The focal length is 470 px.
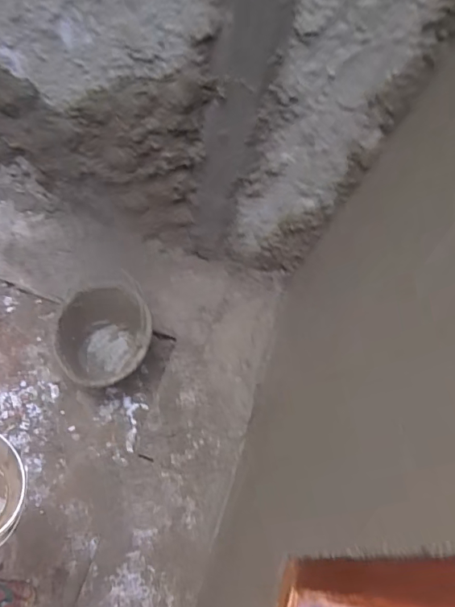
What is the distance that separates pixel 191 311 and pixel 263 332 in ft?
0.744

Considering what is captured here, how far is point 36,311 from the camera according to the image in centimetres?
146.1

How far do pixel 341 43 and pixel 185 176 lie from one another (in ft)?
1.492

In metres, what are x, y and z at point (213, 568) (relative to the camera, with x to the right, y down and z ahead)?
(-0.038, 0.713, 1.137)

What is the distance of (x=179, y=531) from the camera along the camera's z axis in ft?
3.840

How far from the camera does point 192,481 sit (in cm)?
125.9

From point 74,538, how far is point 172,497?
30.2 cm

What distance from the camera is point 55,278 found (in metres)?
1.469

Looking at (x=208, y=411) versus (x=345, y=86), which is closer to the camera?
(x=345, y=86)

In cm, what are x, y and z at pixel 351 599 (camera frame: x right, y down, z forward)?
(14.5, 36.0, 54.0)

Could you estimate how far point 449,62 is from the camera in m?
1.122

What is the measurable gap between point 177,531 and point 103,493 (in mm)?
238

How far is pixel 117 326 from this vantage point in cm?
144.8

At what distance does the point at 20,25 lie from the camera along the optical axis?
46.74 inches

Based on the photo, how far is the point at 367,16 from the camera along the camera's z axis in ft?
3.613

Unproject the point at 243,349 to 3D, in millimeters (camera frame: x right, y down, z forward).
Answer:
(28, 165, 1473)

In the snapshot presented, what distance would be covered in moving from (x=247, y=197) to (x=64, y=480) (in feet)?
3.156

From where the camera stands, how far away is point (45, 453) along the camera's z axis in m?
1.263

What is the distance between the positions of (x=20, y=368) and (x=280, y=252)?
2.899ft
